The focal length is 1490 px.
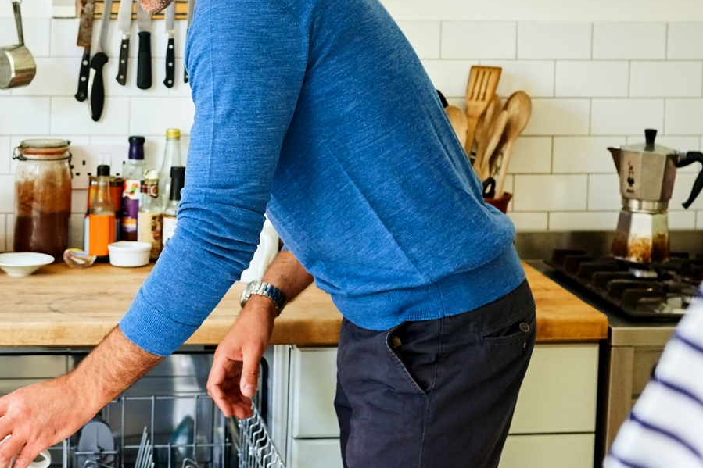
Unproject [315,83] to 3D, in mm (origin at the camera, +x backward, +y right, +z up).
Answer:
(-2069, -50, 208)

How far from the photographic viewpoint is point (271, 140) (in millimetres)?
1981

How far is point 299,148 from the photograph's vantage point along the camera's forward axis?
6.91ft

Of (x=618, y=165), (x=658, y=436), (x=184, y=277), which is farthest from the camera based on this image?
(x=618, y=165)

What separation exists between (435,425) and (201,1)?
0.70 meters

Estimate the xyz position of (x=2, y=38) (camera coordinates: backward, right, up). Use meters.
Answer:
(-3.12, -0.75, 0.42)

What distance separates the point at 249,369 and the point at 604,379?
2.39 ft

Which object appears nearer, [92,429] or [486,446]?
[486,446]

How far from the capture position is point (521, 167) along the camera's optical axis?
339cm

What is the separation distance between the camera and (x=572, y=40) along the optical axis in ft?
11.0

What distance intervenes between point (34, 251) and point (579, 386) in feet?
3.78

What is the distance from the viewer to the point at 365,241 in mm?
2143

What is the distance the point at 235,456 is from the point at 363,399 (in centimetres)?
76

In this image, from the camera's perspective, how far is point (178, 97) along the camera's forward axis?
3244 millimetres

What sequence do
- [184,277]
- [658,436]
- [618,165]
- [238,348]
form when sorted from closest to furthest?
1. [658,436]
2. [184,277]
3. [238,348]
4. [618,165]

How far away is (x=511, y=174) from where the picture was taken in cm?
339

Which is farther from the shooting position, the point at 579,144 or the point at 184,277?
the point at 579,144

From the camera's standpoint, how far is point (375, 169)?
6.88 feet

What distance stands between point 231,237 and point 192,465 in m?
0.95

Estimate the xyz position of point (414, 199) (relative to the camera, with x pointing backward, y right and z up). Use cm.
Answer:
(-212, 9, 5)

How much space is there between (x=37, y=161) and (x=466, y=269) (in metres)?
1.25

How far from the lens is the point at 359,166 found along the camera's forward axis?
2.09m
